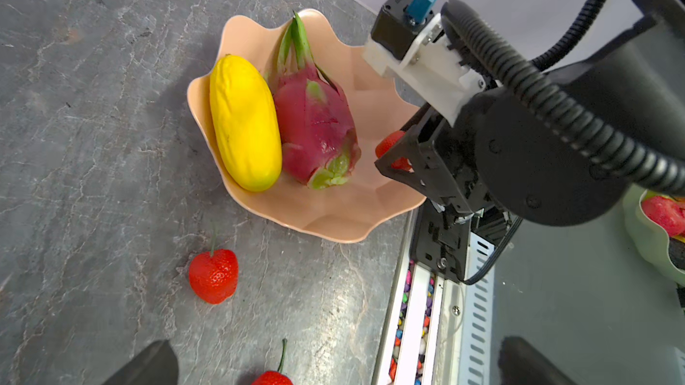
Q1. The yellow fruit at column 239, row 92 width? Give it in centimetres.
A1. 4.9 centimeters

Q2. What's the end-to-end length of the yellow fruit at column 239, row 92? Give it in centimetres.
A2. 11.2 centimeters

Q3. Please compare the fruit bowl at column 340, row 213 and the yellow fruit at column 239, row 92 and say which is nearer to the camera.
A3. the yellow fruit

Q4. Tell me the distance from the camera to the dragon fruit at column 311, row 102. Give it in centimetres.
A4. 28.8 centimeters

